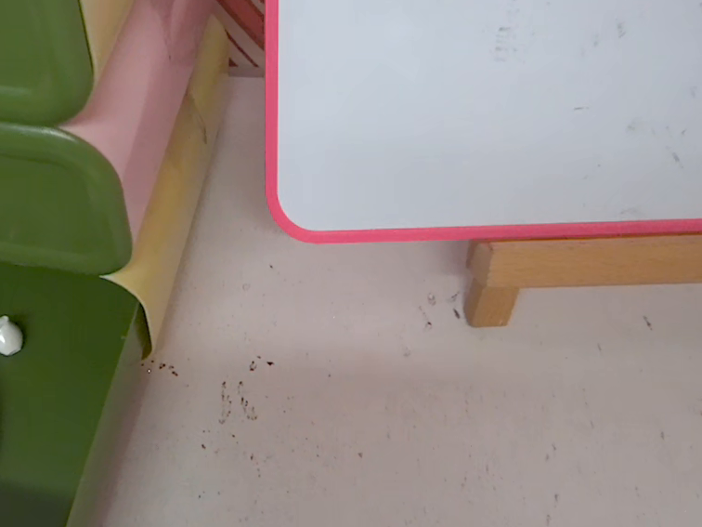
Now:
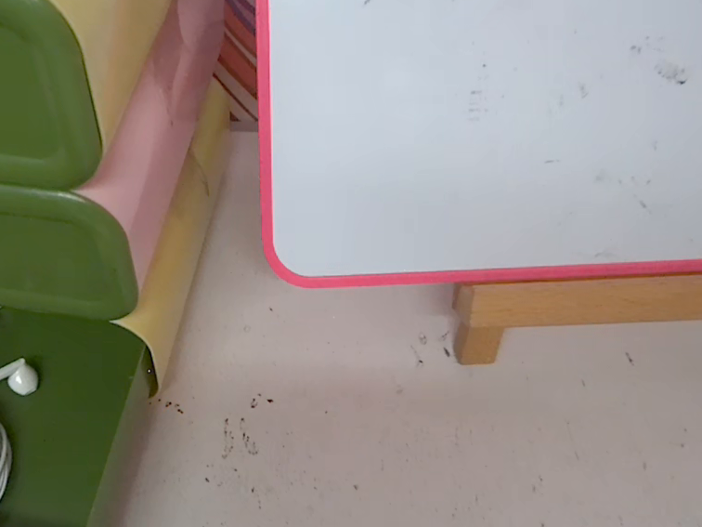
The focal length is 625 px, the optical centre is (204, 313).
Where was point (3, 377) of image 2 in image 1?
out of view
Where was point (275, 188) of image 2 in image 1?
[281, 133]
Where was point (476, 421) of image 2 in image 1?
[487, 387]
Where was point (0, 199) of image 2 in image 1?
out of view
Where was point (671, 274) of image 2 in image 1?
[701, 233]
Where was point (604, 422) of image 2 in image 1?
[620, 389]
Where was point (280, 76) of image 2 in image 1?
[290, 6]
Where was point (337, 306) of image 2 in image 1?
[341, 264]
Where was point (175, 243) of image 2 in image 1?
[170, 192]
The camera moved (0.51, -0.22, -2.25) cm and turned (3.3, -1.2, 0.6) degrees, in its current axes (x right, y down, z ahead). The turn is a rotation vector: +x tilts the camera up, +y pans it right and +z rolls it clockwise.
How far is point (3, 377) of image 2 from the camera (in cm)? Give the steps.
In image 1: out of view, so can't triangulate
Depth by eye ~ 34.7 cm
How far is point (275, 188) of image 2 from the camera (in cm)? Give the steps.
In image 1: (281, 133)
Lens distortion: small, but non-square pixels can throw off triangulation
Depth by eye ~ 30.7 cm
